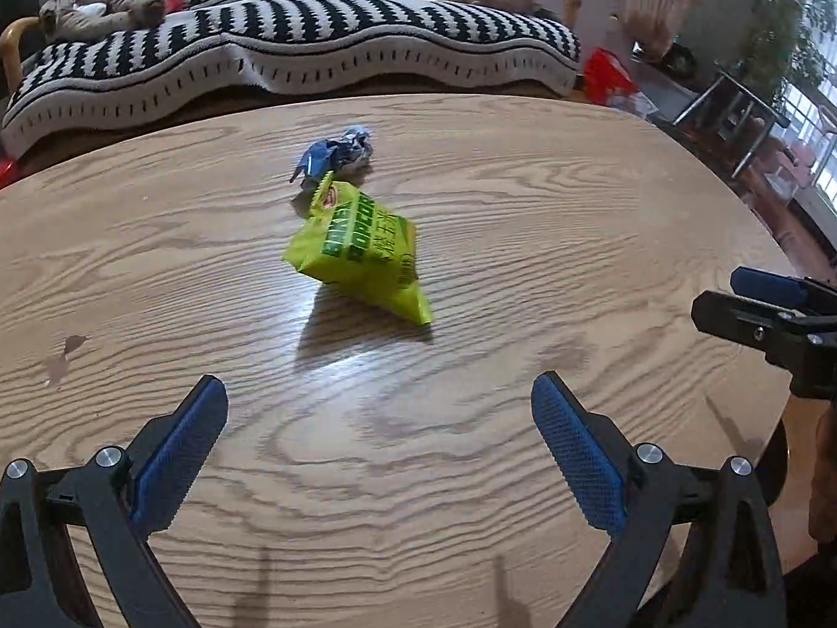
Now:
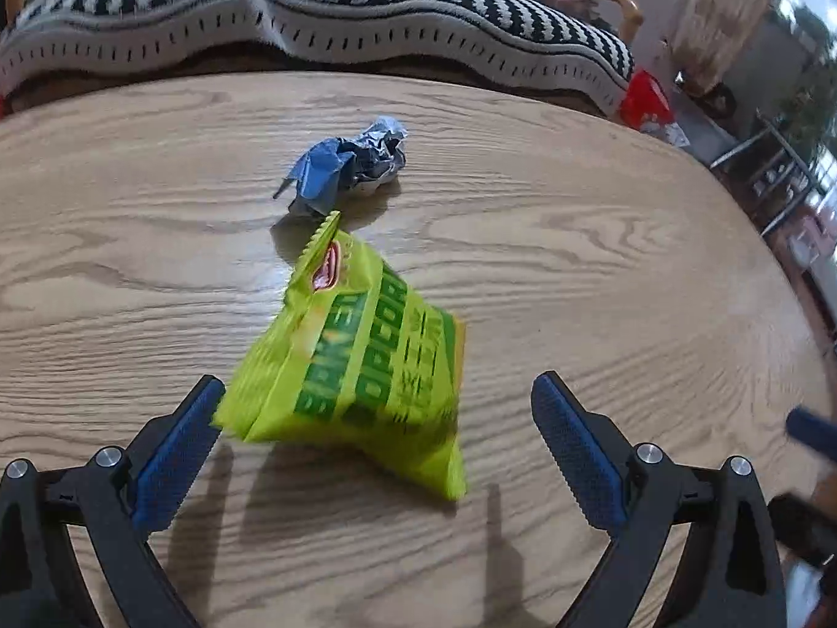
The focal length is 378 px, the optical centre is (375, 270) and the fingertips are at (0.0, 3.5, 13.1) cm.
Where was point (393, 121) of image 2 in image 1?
[361, 127]
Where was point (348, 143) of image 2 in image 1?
[333, 141]
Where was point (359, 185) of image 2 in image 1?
[343, 167]
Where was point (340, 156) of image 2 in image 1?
[329, 148]
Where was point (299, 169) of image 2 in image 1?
[304, 160]
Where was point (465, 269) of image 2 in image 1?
[422, 208]
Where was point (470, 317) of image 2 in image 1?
[427, 233]
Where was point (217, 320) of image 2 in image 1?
[267, 254]
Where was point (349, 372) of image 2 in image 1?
[347, 233]
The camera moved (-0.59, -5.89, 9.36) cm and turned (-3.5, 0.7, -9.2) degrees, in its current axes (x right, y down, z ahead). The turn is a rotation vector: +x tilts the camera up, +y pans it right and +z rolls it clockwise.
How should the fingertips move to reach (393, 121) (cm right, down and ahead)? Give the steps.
Same point in image 1: (361, 127)
Lens distortion: too large to triangulate
Depth ≈ 24.1 cm
Right of the camera ≈ 1.2 cm
Down from the camera ≈ -10.0 cm
From the fingertips = (right, down, depth) − fingertips = (1.2, -10.0, 24.1) − (0.0, 3.5, 13.1) = (1.2, -13.5, 11.0) cm
Between the fingers? no
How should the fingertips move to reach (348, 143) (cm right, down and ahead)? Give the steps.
Same point in image 1: (333, 141)
Lens distortion: too large to triangulate
Depth ≈ 17.9 cm
Right of the camera ≈ -1.3 cm
Down from the camera ≈ -6.2 cm
From the fingertips = (right, down, depth) − fingertips = (-1.3, -6.2, 17.9) − (0.0, 3.5, 13.1) = (-1.3, -9.7, 4.8) cm
Between the fingers? no
